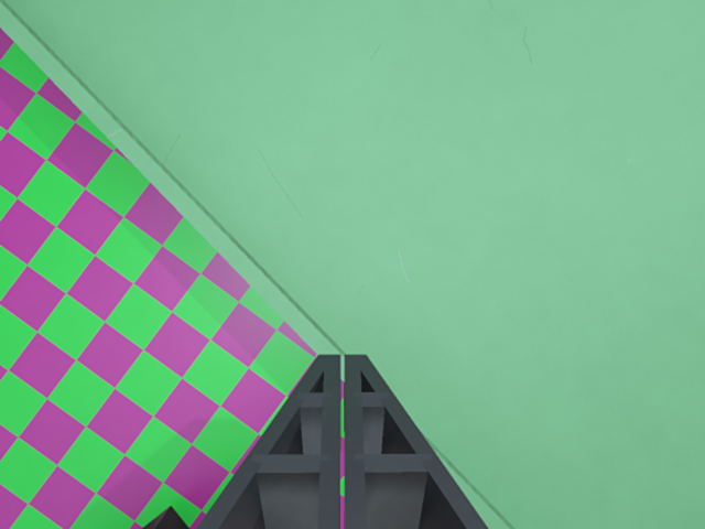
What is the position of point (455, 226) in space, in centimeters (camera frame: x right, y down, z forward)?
(2.7, -1.0, 14.5)

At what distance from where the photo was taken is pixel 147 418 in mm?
146

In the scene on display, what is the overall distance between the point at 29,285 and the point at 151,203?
3.8 cm

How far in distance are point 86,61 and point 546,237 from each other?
0.126 metres

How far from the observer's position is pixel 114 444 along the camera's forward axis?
146 mm

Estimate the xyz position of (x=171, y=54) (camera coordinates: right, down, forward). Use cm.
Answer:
(-4.6, -5.3, 14.3)

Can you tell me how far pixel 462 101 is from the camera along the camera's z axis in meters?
0.146

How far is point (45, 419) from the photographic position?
14.5 centimetres

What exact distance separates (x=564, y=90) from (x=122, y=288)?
12.5cm

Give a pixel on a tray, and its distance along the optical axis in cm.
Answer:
[445,213], 14.5 cm

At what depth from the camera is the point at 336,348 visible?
13.6cm

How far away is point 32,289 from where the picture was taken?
0.476ft

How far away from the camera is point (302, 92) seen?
0.473 feet

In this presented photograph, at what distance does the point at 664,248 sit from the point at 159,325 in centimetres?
13.3

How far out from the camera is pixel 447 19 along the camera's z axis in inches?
5.73
